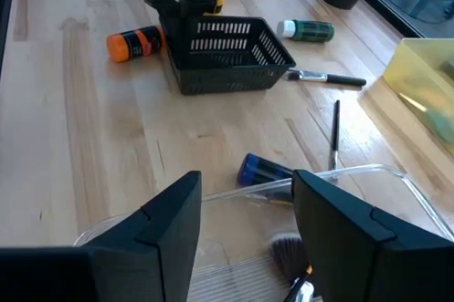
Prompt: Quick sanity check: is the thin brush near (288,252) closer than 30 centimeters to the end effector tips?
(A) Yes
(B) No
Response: (A)

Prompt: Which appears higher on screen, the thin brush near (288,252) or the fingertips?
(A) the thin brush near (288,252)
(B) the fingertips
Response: (B)

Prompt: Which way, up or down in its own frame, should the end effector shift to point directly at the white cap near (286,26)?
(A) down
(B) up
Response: (B)

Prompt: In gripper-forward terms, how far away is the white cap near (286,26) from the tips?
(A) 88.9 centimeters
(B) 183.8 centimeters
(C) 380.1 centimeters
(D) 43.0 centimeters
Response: (D)

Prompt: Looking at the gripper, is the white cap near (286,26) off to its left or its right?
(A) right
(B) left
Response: (A)

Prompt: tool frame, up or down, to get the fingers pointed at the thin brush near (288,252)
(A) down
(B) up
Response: (A)

